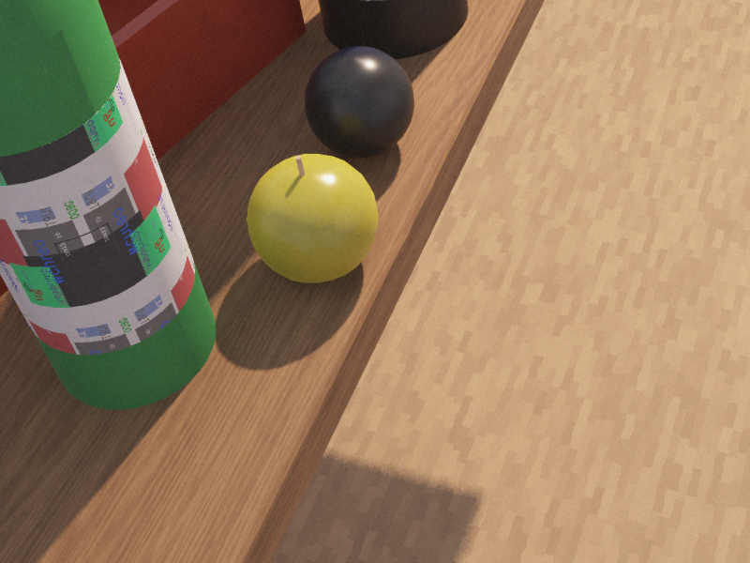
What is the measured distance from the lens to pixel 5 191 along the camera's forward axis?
39.3cm

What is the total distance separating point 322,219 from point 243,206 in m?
0.09

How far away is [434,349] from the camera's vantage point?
1.36 m

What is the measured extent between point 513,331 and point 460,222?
204mm

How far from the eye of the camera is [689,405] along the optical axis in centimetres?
125.7

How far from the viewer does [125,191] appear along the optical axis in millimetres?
417

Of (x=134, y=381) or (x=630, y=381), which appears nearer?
(x=134, y=381)

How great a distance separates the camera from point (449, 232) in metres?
1.49

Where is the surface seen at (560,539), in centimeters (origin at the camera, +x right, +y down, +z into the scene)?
(19.6, 27.2, 116.8)

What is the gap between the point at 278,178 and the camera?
1.633 feet

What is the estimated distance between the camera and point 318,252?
49.1cm

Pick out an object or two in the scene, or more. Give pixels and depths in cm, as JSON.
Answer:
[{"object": "ball", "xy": [359, 102], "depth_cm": 54.1}]

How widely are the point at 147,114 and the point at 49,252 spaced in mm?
185

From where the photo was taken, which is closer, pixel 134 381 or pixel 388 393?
pixel 134 381

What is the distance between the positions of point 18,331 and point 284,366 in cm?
13.6

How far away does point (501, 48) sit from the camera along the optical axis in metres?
0.63

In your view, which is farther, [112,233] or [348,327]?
[348,327]

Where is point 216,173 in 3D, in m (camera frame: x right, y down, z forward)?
(-0.085, -0.058, 0.590)
